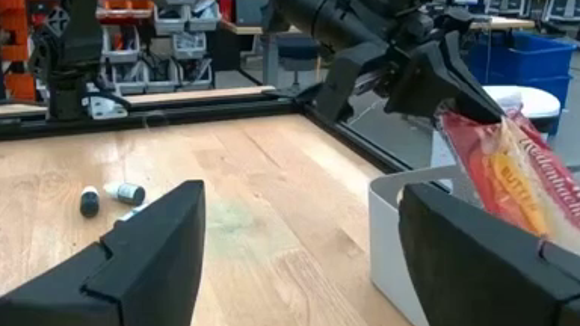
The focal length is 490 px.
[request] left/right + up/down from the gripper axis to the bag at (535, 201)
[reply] 0.162m right, 0.098m down
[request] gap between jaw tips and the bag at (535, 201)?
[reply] 0.254m
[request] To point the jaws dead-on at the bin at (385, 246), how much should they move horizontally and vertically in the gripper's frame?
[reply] 0.086m right, 0.161m down
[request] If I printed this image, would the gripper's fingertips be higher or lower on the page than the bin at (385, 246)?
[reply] higher
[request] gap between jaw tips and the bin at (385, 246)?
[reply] 0.280m
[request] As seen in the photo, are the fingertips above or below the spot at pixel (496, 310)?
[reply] above
